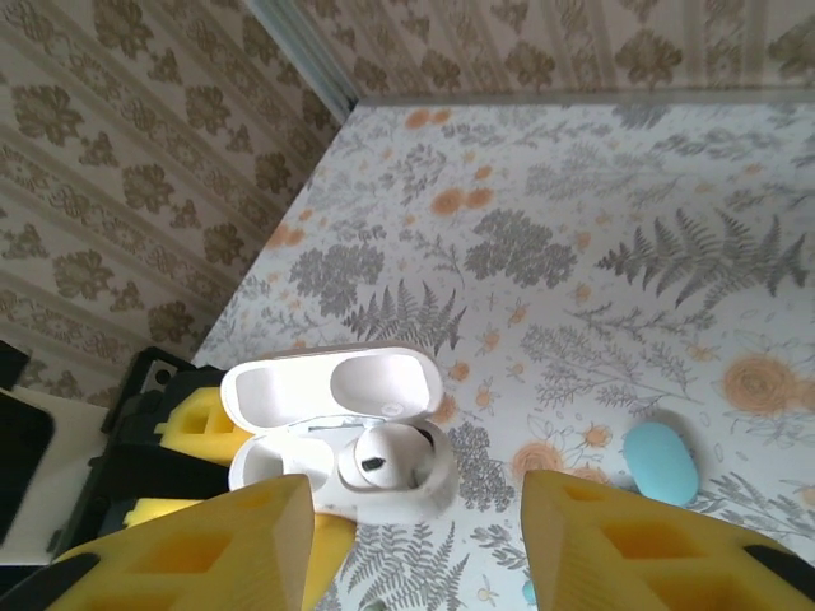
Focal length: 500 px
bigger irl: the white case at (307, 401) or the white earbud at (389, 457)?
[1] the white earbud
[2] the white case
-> [2] the white case
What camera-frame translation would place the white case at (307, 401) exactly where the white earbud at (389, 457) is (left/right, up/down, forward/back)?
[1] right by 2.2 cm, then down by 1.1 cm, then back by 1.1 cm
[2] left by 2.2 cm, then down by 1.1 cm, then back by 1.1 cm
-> [1] right by 2.2 cm, then down by 1.1 cm, then back by 1.1 cm
